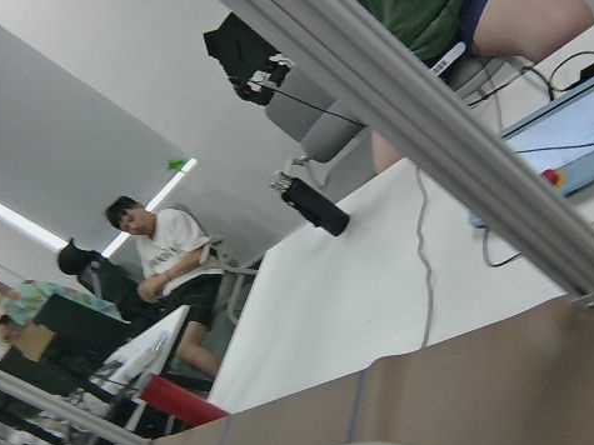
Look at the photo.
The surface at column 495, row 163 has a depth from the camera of 19.4 inches.
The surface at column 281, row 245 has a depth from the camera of 70.9 inches.
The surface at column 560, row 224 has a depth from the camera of 20.6 inches.
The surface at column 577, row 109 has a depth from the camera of 37.1 inches.
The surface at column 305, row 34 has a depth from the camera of 17.6 inches.
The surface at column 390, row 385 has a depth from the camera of 31.1 inches.
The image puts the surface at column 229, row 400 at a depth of 56.1 inches.
